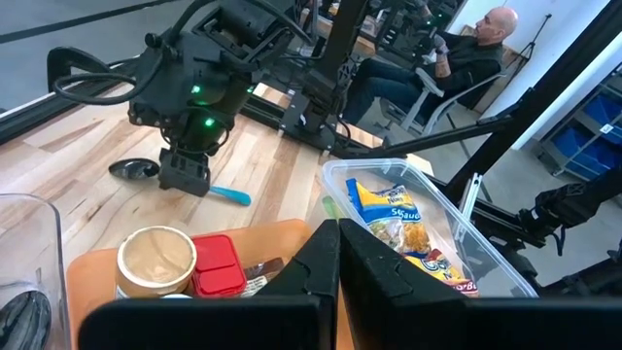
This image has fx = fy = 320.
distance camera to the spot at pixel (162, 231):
27.0 centimeters
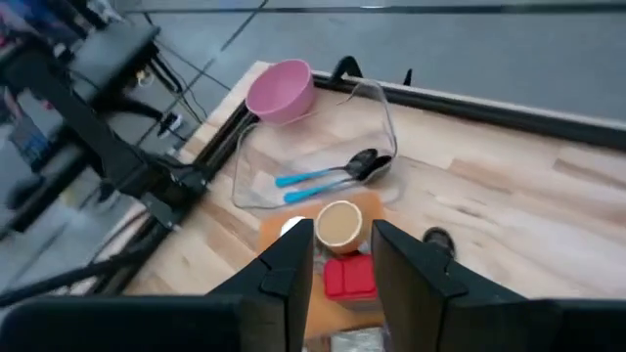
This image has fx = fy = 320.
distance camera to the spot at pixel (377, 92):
60.9 centimeters
